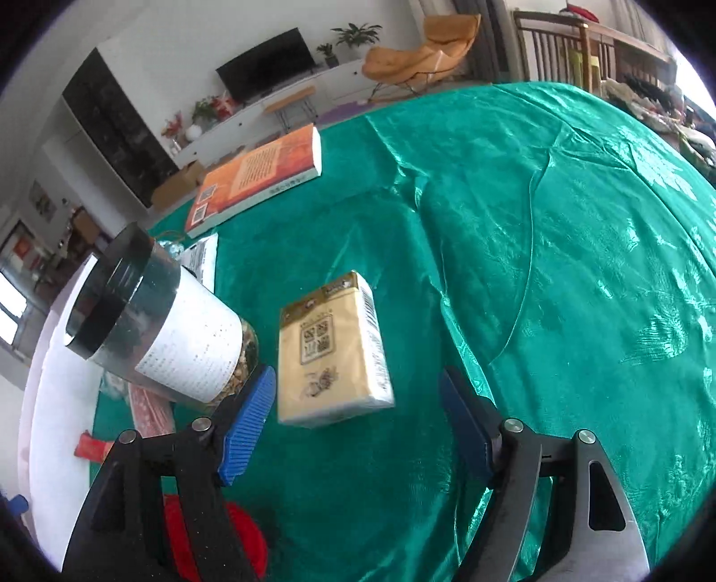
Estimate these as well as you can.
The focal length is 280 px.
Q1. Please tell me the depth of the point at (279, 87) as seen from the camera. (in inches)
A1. 81.1 in

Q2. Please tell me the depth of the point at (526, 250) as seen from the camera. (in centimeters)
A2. 15.3 cm

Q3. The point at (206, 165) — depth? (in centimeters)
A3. 244.2 cm

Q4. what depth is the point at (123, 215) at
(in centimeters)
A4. 282.7 cm

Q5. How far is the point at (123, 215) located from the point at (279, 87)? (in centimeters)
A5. 285.6 cm

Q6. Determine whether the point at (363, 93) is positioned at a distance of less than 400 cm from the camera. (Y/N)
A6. Y

